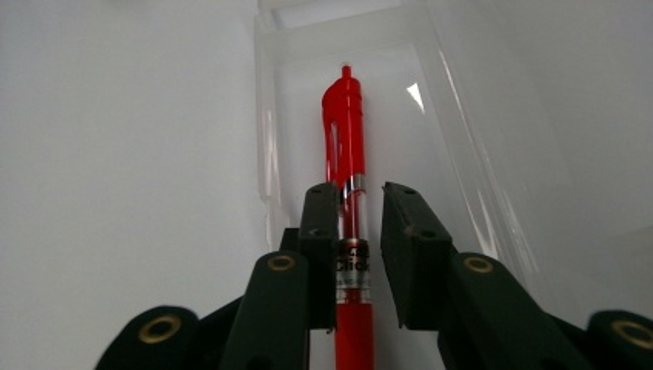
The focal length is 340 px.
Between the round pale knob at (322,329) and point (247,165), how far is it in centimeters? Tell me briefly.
No round pale knob in view, so I can't say.
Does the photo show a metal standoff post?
No.
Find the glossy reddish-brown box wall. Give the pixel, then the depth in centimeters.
I'd need a view that shows the glossy reddish-brown box wall, and this one doesn't.
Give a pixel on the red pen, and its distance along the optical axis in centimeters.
(344,131), 10.6 centimeters
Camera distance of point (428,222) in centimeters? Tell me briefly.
Point (428,222) sits 7.3 centimeters from the camera.
